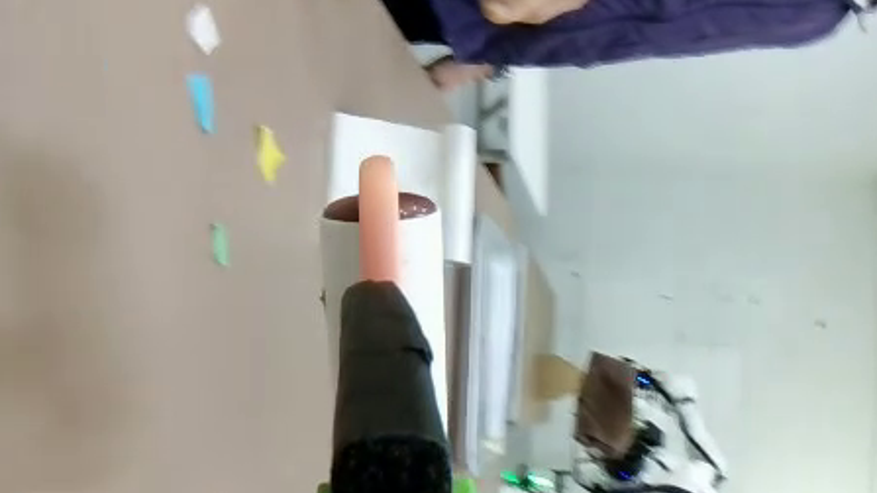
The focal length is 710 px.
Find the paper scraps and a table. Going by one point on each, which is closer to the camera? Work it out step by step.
Paper scraps: at (269, 152), depth ≈ 42.3 cm
Table: at (18, 346), depth ≈ 24.2 cm
Depths: 24.2 < 42.3
Closer to the camera: table
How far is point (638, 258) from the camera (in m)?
3.91
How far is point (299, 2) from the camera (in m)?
0.45
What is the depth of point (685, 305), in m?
3.82
